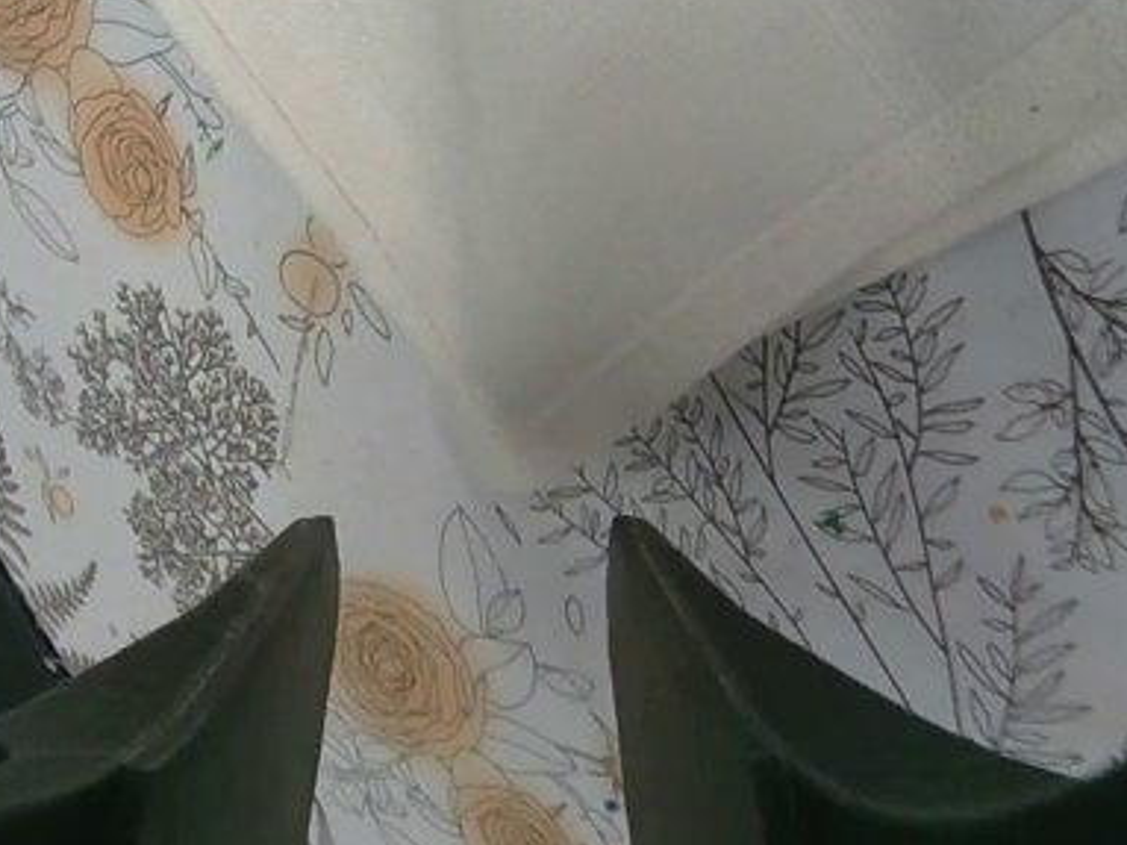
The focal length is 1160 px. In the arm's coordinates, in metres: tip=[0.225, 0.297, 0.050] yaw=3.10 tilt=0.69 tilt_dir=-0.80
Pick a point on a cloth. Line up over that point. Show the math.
Cloth: at (645, 7)
Where the gripper would land: (592, 439)
Error right in the image ≈ 0.006 m
Error up in the image ≈ 0.064 m
Image right, in the arm's axes = (cos(yaw), sin(yaw)) = (cos(3.10), sin(3.10)) = (-0.999, 0.042)
Image up, in the arm's axes = (-sin(yaw), cos(yaw)) = (-0.042, -0.999)
Move = error right · image right + error up · image up = 0.006 · (-0.999, 0.042) + 0.064 · (-0.042, -0.999) = (-0.009, -0.064) m
Target = tip + move = (0.225, 0.297) + (-0.009, -0.064) = (0.216, 0.233) m
Length of the move = √((-0.009)² + (-0.064)²) = 0.065 m
Already lined up (within 0.02 m)? 0.065 ≥ 0.02, so no
